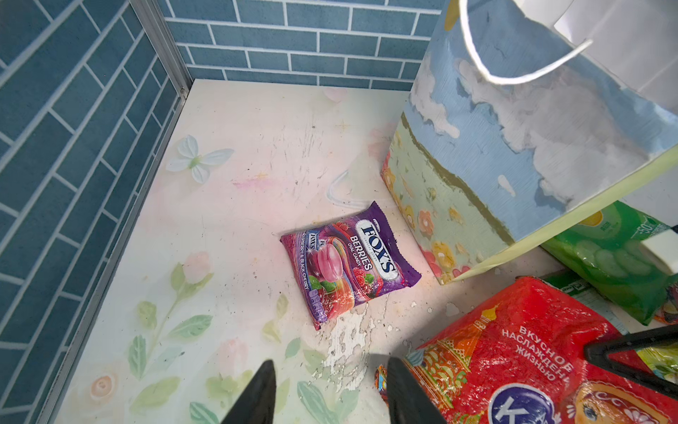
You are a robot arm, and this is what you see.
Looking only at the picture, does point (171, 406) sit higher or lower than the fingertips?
Point (171, 406) is lower in the picture.
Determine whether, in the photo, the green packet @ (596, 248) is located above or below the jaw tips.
The green packet @ (596, 248) appears above the jaw tips in the photo.
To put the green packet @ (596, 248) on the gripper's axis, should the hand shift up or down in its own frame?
It's down.
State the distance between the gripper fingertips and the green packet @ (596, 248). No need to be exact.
approx 430 mm
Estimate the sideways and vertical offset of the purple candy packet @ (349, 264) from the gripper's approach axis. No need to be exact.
Shift 26 mm right and 104 mm down.
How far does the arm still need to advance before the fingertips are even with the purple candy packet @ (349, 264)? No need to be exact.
About 210 mm along the axis.
